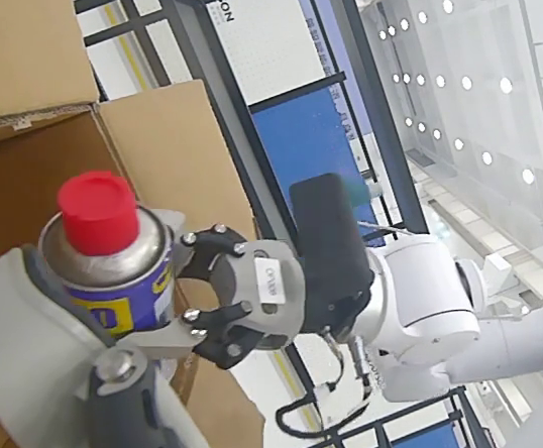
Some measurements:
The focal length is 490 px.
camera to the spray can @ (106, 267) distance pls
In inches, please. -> Approximately 10.4 inches
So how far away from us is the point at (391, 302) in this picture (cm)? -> Approximately 35.6 centimetres
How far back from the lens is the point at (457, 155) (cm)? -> Approximately 747.5 centimetres
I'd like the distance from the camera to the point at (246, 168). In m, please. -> Approximately 1.136 metres
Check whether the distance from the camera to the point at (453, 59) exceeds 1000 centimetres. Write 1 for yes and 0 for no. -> 0
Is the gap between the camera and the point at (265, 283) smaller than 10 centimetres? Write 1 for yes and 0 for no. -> 0
